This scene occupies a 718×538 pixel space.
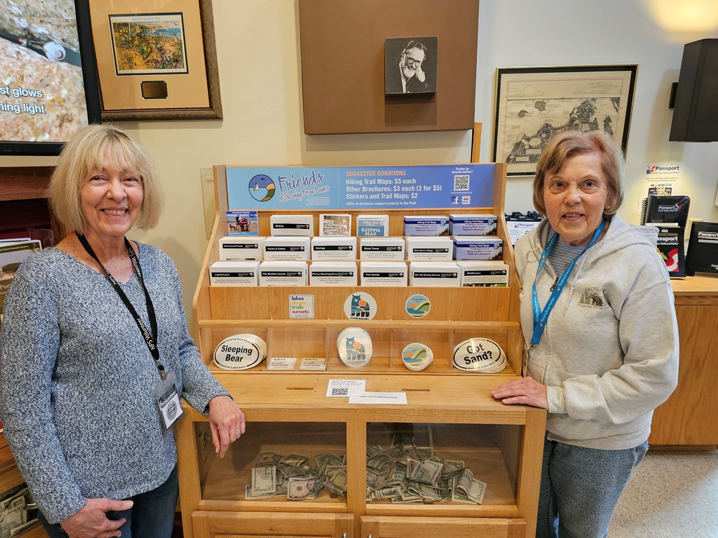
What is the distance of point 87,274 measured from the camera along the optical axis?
1049 millimetres

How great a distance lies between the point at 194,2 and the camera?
1.75 meters

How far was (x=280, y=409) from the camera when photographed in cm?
132

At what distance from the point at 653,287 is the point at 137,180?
144cm

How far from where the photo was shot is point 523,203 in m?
2.16

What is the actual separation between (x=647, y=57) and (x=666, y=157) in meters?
0.50

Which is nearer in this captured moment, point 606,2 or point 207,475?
point 207,475

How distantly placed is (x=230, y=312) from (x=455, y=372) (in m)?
0.88

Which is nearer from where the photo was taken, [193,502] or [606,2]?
[193,502]

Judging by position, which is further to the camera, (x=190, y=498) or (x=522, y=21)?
(x=522, y=21)

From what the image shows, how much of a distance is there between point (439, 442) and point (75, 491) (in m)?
1.10

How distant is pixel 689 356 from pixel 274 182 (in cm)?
225

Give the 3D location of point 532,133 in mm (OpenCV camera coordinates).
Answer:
(858, -674, 2068)

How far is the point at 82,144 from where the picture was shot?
1.03 meters

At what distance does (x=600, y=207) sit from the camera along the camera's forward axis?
1.21 m

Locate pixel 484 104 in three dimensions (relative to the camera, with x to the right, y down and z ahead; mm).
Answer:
(612, -808, 2041)

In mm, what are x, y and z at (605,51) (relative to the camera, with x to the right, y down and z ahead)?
(1169, -1034, 1982)

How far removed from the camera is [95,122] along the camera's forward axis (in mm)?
1577

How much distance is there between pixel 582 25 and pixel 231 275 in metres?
1.95

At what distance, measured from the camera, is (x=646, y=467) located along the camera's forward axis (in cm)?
233

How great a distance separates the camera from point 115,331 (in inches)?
41.1
